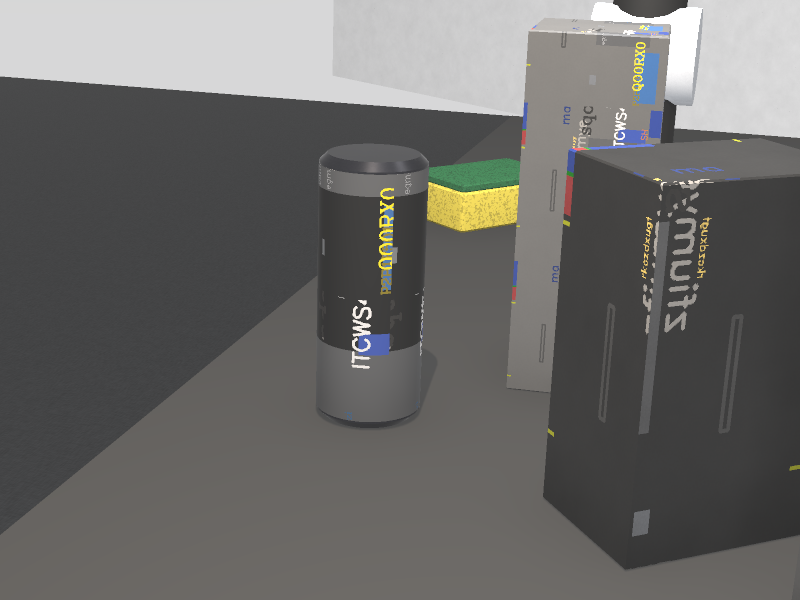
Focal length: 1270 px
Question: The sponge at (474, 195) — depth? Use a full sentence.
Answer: From the lens, the sponge at (474, 195) is about 98.9 cm away.

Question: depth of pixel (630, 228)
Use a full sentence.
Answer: Pixel (630, 228) is at a depth of 47.6 cm.

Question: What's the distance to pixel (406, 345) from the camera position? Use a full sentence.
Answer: Measured from the camera, pixel (406, 345) is 61.8 cm away.

